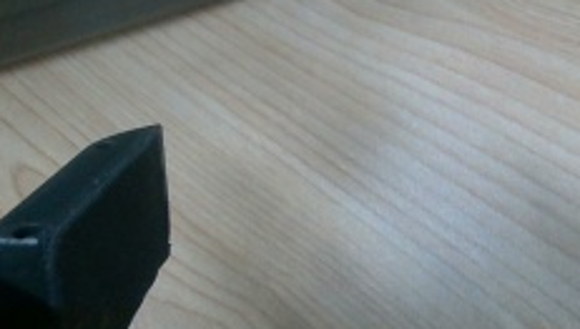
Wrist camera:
Camera distance of the point at (146, 134)? A rough figure will do. Reply in plain English. Answer: The point at (146, 134) has a depth from the camera of 4 in.
Could you estimate how far the point at (531, 315) is from the camera? A rough figure will do. Reply in plain English. Answer: The point at (531, 315) is at a depth of 5 in.
In three-dimensional space, how far apart are the point at (531, 315) and the point at (287, 89)? A rough figure will do. Reply in plain English. Answer: The direct distance between the point at (531, 315) and the point at (287, 89) works out to 4 in.
Let me know the depth of the point at (134, 269). A rough figure will do. Reply in plain English. Answer: The camera sees the point at (134, 269) at a depth of 3 in.
the depth at the point at (337, 89)? A rough figure will do. Reply in plain English. Answer: The camera depth at the point at (337, 89) is 6 in.
Let me know the depth of the point at (189, 177). A rough figure will do. Reply in plain English. Answer: The distance from the camera to the point at (189, 177) is 6 in.
Estimate the camera's range to the point at (508, 46). A rough figure will do. Reply in plain English. Answer: The estimated depth of the point at (508, 46) from the camera is 6 in.
